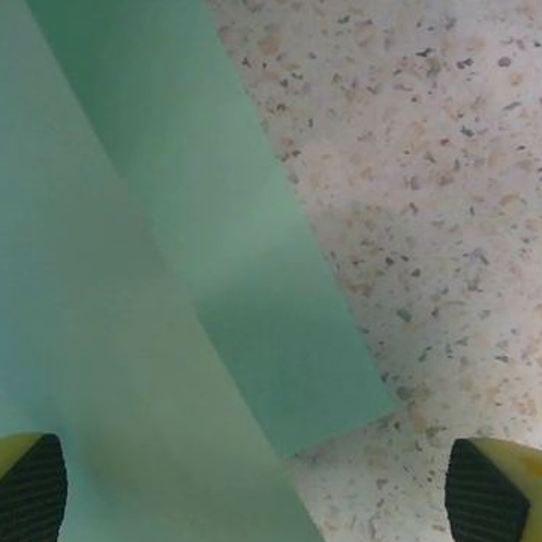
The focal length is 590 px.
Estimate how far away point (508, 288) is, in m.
0.116
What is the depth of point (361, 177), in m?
0.121
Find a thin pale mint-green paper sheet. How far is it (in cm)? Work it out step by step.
Position in the image: (122, 14)
Edges: (147, 211), (271, 152)
Apparent span = √((271 - 147)² + (211 - 152)²) = 137 px
Real span ≈ 3.0 cm
Depth = focal length × real span / apparent span = 590 × 3.0 / 137 = 12.9 cm
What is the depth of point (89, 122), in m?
0.127
